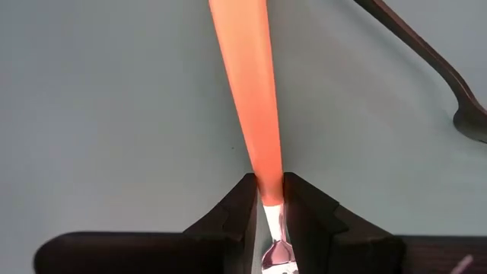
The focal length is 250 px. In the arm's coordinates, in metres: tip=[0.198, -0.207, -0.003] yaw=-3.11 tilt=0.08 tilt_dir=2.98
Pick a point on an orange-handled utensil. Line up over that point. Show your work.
Orange-handled utensil: pixel (247, 91)
Spot straight below the gripper: (268, 182)
Offset right in the image ≈ -0.011 m
Offset up in the image ≈ 0.043 m
Image right, in the arm's axes = (cos(yaw), sin(yaw)) = (cos(-3.11), sin(-3.11)) = (-1.000, -0.032)
Image up, in the arm's axes = (-sin(yaw), cos(yaw)) = (0.032, -1.000)
Move = offset right * image right + offset up * image up = -0.011 * (-1.000, -0.032) + 0.043 * (0.032, -1.000) = (0.012, -0.043) m
Target = tip + move = (0.198, -0.207) + (0.012, -0.043) = (0.210, -0.250) m
Distance to move = sqrt(0.012^2 + (-0.043)^2) = 0.045 m
Lined up already (within 0.02 m)? 0.045 >= 0.02, so no
